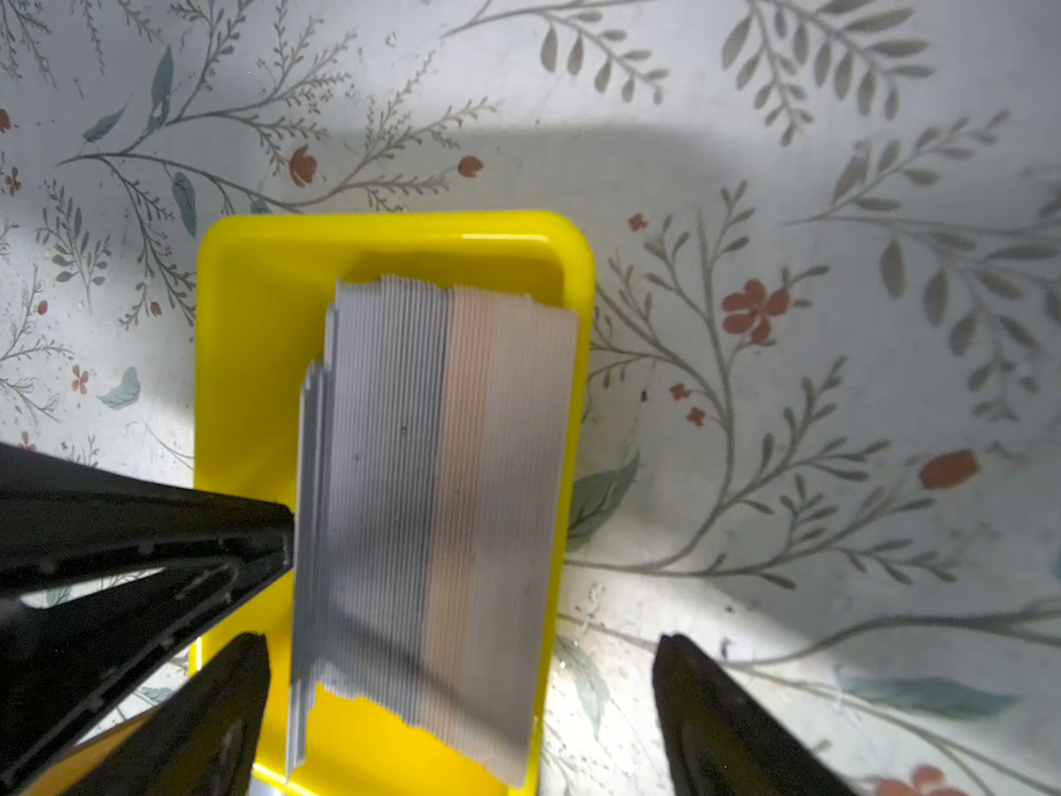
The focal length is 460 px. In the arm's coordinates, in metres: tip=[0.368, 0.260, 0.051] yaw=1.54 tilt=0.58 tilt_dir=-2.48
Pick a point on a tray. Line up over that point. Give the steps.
Tray: at (256, 318)
Where the gripper would land: (458, 659)
Offset right in the picture ≈ -0.057 m
Offset up in the picture ≈ 0.069 m
Picture right, in the arm's axes = (cos(yaw), sin(yaw)) = (cos(1.54), sin(1.54)) = (0.031, 1.000)
Picture up, in the arm's axes = (-sin(yaw), cos(yaw)) = (-1.000, 0.031)
Move = offset right × picture right + offset up × picture up = -0.057 × (0.031, 1.000) + 0.069 × (-1.000, 0.031) = (-0.071, -0.055) m
Target = tip + move = (0.368, 0.260) + (-0.071, -0.055) = (0.297, 0.205) m
Distance to move = √((-0.071)² + (-0.055)²) = 0.090 m
Lined up before moving (within 0.02 m)? 0.090 ≥ 0.02, so no
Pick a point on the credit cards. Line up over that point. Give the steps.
Credit cards: at (433, 495)
Where the gripper would land: (458, 659)
Offset right in the picture ≈ -0.003 m
Offset up in the picture ≈ 0.034 m
Picture right, in the arm's axes = (cos(yaw), sin(yaw)) = (cos(1.54), sin(1.54)) = (0.031, 1.000)
Picture up, in the arm's axes = (-sin(yaw), cos(yaw)) = (-1.000, 0.031)
Move = offset right × picture right + offset up × picture up = -0.003 × (0.031, 1.000) + 0.034 × (-1.000, 0.031) = (-0.034, -0.002) m
Target = tip + move = (0.368, 0.260) + (-0.034, -0.002) = (0.334, 0.258) m
Distance to move = √((-0.034)² + (-0.002)²) = 0.034 m
Lined up before moving (within 0.02 m)? 0.034 ≥ 0.02, so no
